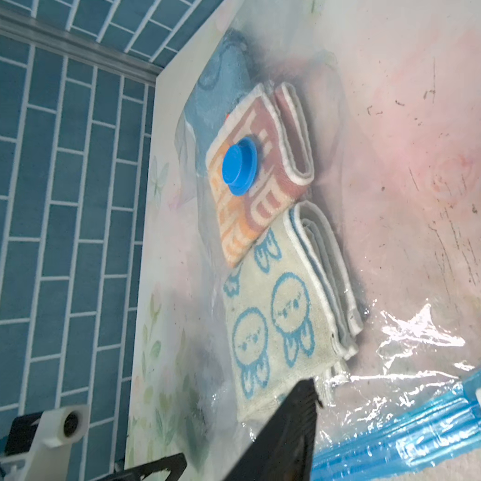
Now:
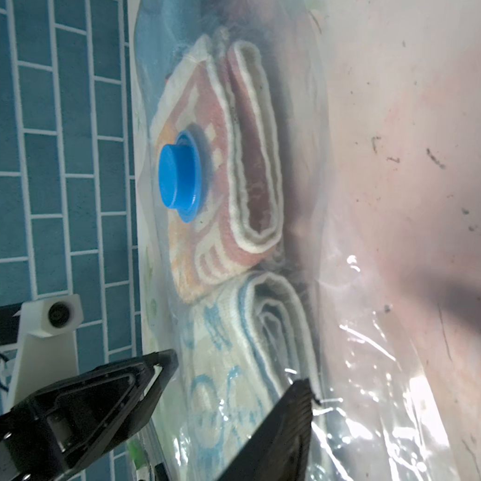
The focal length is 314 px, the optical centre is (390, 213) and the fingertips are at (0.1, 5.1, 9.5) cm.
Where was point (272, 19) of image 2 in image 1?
[300, 74]
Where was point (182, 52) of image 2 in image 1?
[240, 97]
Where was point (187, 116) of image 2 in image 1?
[244, 131]
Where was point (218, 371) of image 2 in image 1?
[264, 293]
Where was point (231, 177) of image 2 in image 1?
[282, 147]
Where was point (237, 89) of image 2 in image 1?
[282, 107]
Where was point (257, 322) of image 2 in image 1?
[302, 225]
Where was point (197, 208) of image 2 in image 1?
[252, 182]
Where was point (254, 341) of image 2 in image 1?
[301, 235]
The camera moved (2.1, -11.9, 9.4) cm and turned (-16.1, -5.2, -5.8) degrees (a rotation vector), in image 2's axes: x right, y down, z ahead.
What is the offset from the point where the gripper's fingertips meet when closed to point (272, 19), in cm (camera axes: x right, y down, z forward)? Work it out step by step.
Match in image 1: (300, 74)
Lens distortion: small, but non-square pixels can throw off triangulation
Estimated depth ≈ 18.5 cm
Right of the camera ≈ -7.0 cm
Down from the camera ≈ -10.7 cm
From the fingertips = (right, down, depth) − fingertips = (-7.0, -10.7, 18.5) − (0.1, 5.1, 9.5) = (-7.1, -15.8, 9.0) cm
Between the fingers? no
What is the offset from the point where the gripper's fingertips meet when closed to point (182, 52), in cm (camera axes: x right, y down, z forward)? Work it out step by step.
Match in image 1: (240, 97)
Lens distortion: small
With the camera's turn undone = (240, 97) rotated by (16.1, 5.2, 5.8) degrees = (271, -27)
Disparity in x = 271 − 182 = 89 px
Pixels from centre = 271 − 390 = -119 px
Depth = (focal length × move right − pixels from centre × move ahead) / disparity = (314 × 2.1 − (-119) × 9.4) / 89 = (659.4 − (-1118.6)) / 89 = 1778 / 89 = 20.0 cm
Right of the camera ≈ -13.3 cm
Down from the camera ≈ -9.6 cm
From the fingertips = (right, down, depth) − fingertips = (-13.3, -9.6, 20.0) − (0.1, 5.1, 9.5) = (-13.4, -14.7, 10.5) cm
Between the fingers? no
